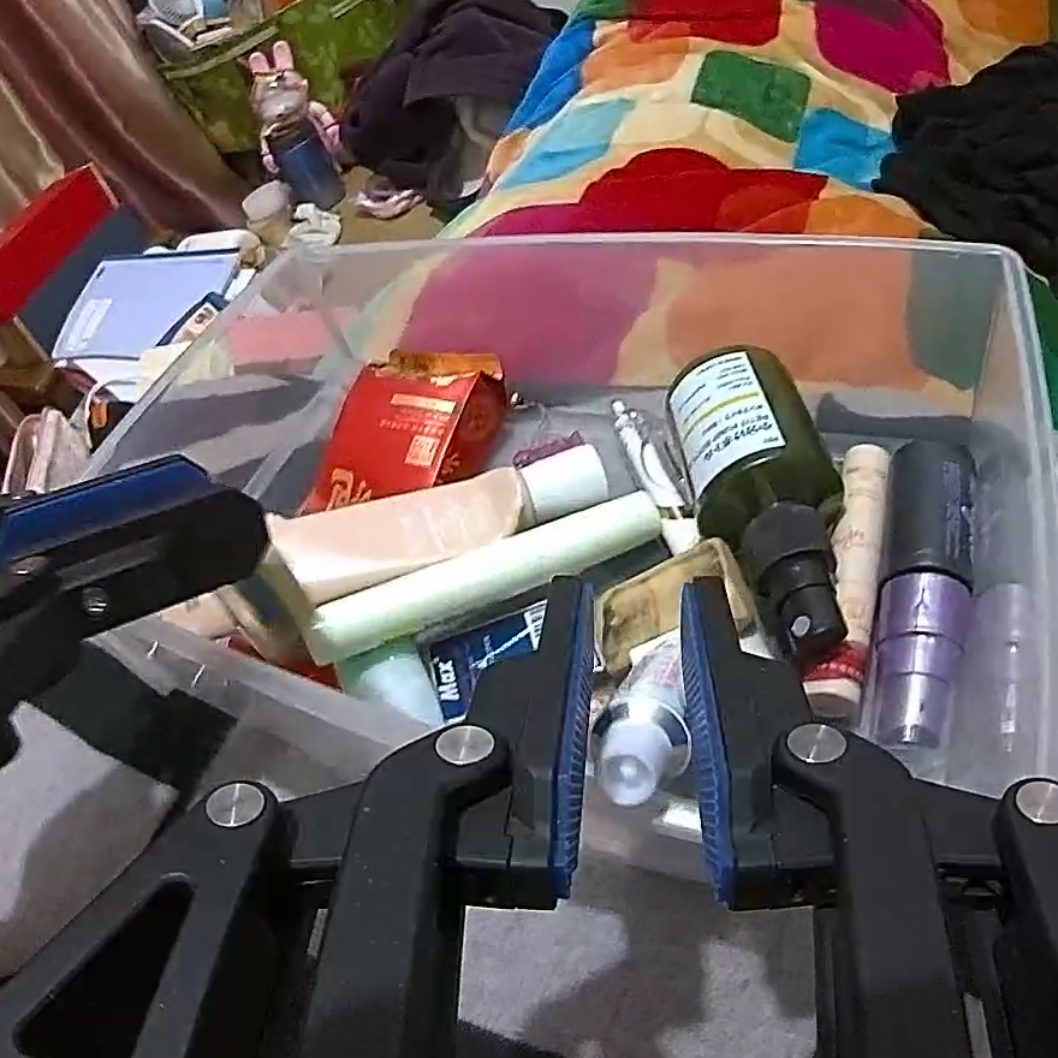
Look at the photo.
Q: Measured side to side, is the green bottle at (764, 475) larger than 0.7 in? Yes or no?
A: yes
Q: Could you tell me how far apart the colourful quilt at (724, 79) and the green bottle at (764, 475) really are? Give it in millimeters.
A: 527 mm
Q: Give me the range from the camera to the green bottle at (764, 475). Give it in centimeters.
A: 18.4 cm
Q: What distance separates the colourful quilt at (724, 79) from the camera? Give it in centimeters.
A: 60.4 cm
